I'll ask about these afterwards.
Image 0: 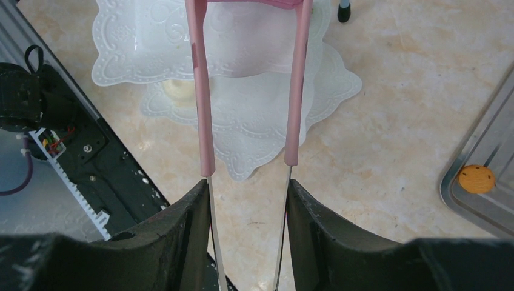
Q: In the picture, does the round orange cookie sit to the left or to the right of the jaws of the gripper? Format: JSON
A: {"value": "right"}
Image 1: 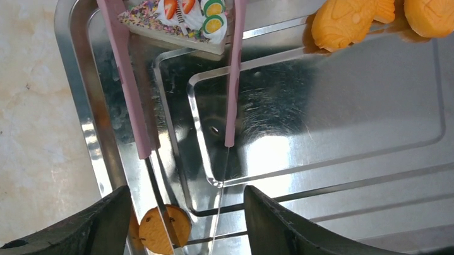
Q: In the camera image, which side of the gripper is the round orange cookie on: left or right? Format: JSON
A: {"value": "left"}
